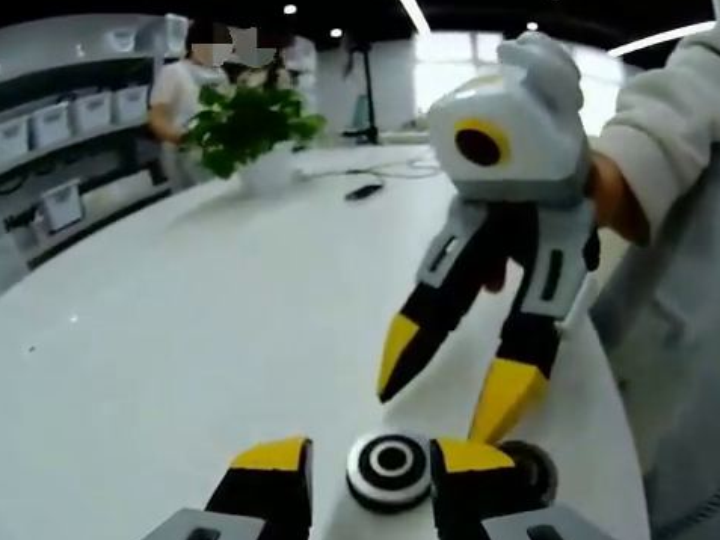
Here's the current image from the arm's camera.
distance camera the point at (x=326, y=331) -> The point at (x=326, y=331) sits about 250 millimeters away.
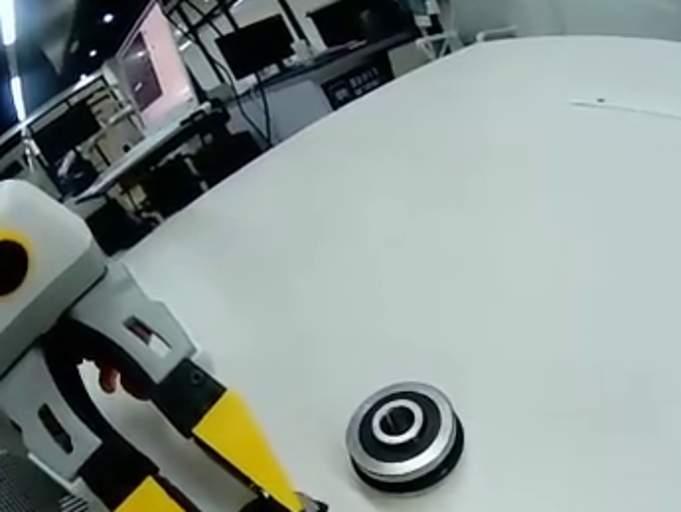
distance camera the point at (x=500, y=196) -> The point at (x=500, y=196) sits about 290 millimeters away.
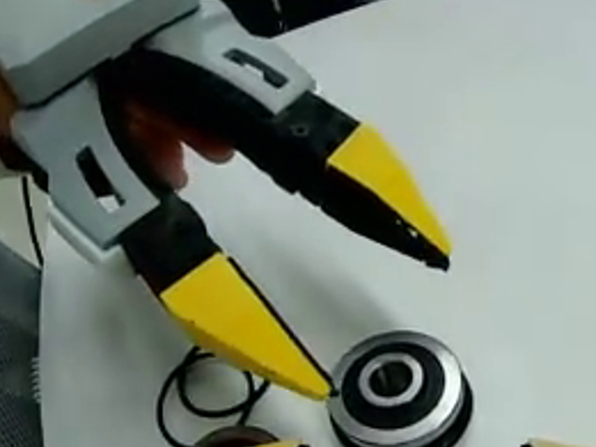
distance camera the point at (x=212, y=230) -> The point at (x=212, y=230) sits about 270 millimeters away.
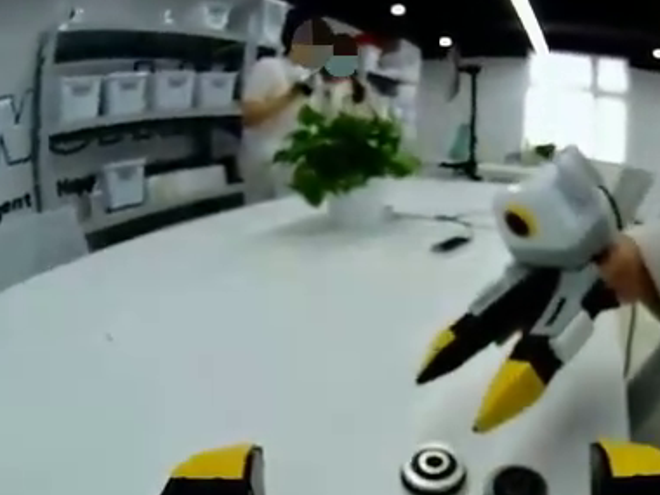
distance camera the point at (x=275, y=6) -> The point at (x=275, y=6) sits about 2446 millimeters away.
